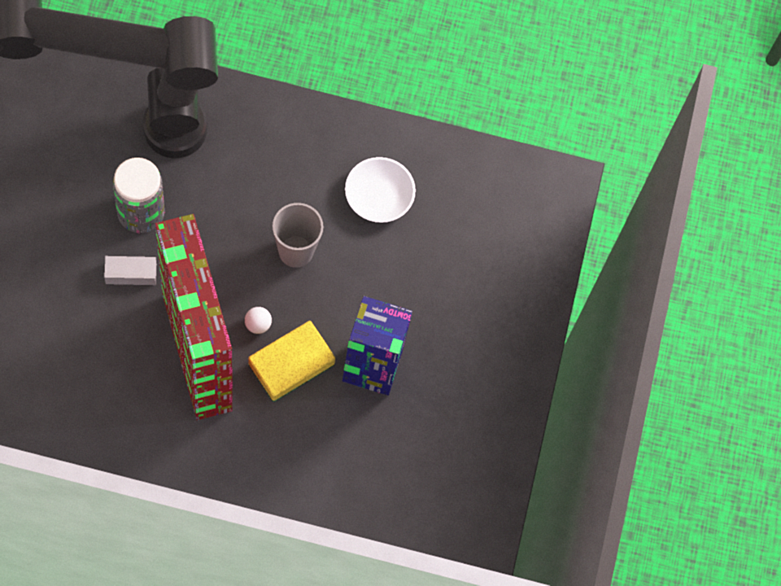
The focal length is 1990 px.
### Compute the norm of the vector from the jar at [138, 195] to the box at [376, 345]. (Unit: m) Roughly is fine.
About 0.4 metres, straight-line.

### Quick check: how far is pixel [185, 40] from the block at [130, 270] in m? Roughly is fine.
roughly 0.4 metres

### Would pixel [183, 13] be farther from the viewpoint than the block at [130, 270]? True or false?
true

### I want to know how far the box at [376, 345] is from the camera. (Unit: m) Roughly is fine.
2.8 metres, roughly.

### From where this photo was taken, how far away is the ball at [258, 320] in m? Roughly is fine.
About 3.0 metres.

